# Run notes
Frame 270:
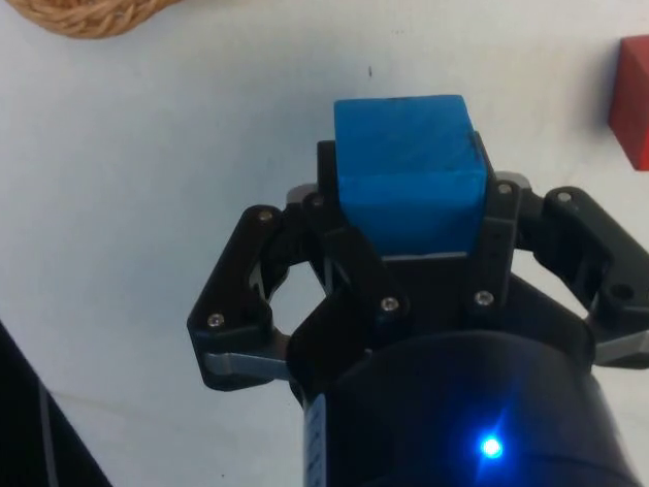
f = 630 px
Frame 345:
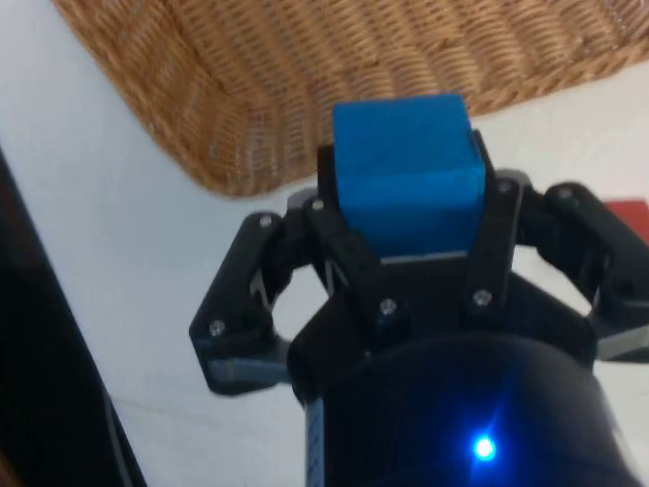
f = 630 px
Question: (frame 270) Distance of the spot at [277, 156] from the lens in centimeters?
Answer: 37.1

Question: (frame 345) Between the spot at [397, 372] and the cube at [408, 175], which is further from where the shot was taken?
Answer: cube at [408, 175]

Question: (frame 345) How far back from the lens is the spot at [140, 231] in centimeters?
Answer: 50.6

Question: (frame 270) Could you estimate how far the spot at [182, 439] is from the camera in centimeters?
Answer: 58.9

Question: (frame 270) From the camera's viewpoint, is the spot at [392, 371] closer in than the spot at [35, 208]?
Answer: Yes

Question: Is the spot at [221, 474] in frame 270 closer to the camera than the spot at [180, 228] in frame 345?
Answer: No

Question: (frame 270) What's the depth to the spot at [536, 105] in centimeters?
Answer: 34.2

